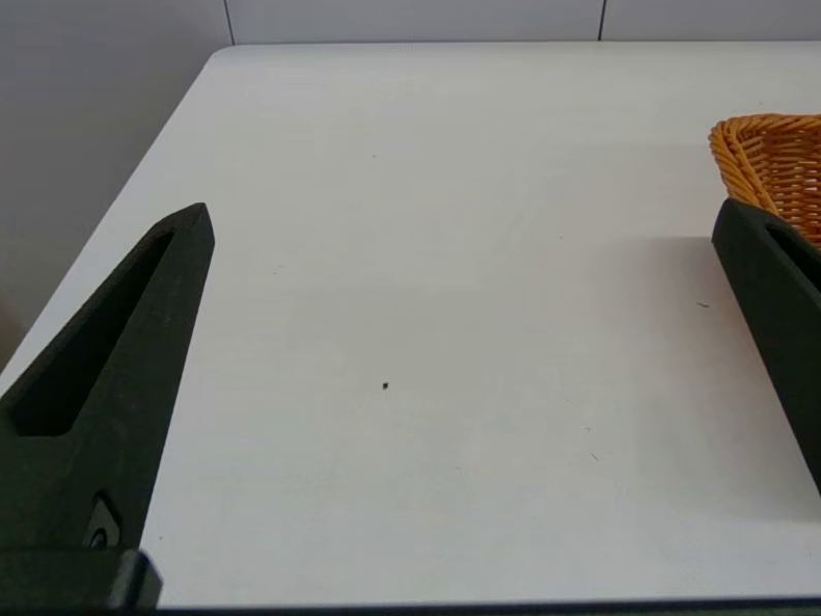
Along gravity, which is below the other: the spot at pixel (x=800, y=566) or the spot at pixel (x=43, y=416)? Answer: the spot at pixel (x=800, y=566)
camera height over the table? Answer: 11.5 inches
